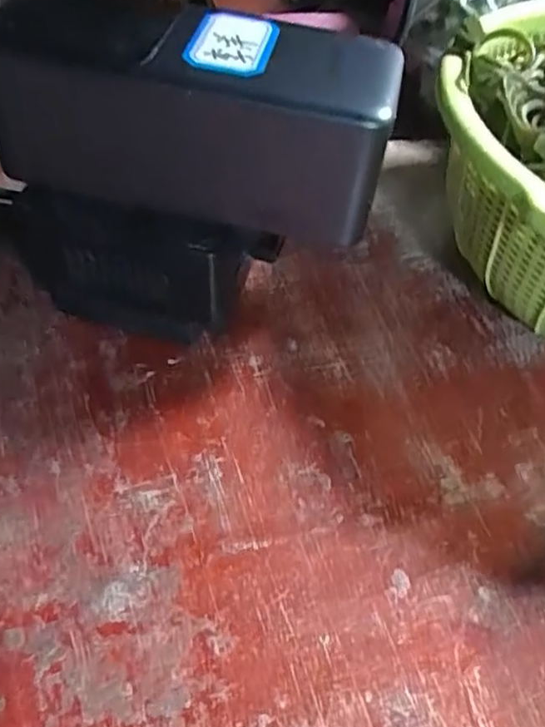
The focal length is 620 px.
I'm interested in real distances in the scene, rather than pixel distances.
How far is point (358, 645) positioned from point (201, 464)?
0.078 metres

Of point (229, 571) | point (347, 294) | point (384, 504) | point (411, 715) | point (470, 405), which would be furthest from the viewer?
point (347, 294)

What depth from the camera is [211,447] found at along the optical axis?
0.218 m

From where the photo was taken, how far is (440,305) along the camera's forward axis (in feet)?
0.903

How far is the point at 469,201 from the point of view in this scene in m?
0.238

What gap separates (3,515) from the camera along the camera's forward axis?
19.5 centimetres

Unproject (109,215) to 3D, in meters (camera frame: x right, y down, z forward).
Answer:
(-0.056, -0.051, 0.216)

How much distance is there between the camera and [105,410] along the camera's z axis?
225 millimetres

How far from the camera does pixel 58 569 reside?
186 millimetres

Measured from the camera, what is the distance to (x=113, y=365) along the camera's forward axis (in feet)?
0.785

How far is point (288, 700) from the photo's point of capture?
0.168 m

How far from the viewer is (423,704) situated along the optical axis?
17.0 centimetres

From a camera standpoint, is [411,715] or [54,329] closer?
[411,715]

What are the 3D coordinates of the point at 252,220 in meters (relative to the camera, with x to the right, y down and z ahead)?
(-0.007, -0.048, 0.211)

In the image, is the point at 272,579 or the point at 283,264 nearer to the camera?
the point at 272,579

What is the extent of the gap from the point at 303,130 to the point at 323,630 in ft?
0.493

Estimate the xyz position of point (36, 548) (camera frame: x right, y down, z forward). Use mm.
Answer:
(-73, 57, 189)

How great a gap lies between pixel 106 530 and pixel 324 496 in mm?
72

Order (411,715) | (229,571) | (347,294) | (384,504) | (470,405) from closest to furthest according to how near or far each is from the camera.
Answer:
(411,715)
(229,571)
(384,504)
(470,405)
(347,294)

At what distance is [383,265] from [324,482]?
0.118 m

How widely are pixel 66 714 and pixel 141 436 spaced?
0.295 feet

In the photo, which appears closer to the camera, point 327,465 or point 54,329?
point 327,465
